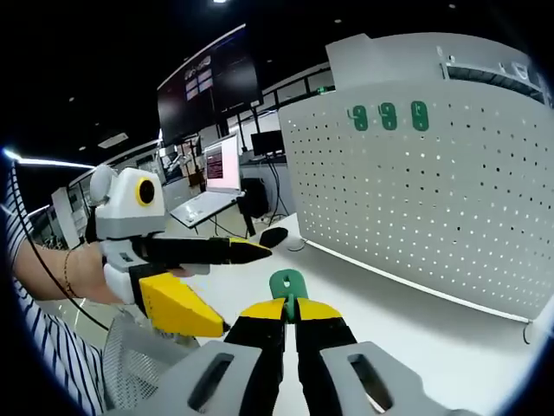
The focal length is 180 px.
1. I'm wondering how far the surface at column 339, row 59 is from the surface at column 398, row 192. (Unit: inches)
123.7in
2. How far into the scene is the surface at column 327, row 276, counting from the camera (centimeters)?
39.3cm
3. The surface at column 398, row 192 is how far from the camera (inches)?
10.5in
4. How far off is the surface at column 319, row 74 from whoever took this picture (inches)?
119.1in
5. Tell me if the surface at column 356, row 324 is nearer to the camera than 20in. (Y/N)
Y
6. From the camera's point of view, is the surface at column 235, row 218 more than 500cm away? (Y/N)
N
